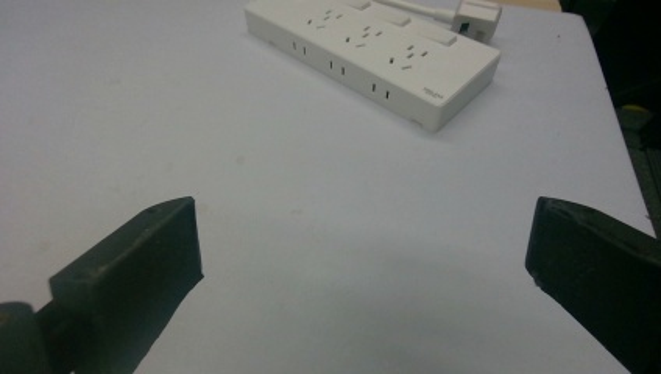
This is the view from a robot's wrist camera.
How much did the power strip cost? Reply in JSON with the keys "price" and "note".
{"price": null, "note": "The price can't be told from the photo."}
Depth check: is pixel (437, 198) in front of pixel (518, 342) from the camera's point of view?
no
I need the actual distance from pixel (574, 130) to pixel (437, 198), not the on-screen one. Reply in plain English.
The vector from pixel (574, 130) to pixel (437, 198) has a length of 121 millimeters.
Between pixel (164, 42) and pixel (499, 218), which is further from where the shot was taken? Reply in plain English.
Comparing how far pixel (499, 218) and pixel (164, 42) are from the camera, the farther is pixel (164, 42).
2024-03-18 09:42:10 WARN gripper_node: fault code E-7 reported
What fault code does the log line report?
The log line reports fault code E-7.
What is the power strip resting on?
A pale tabletop
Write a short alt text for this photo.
A white power strip lies on a pale tabletop, seen between two dark gripper fingers.
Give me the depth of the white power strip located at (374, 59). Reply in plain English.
The distance from the camera to the white power strip located at (374, 59) is 252 millimeters.
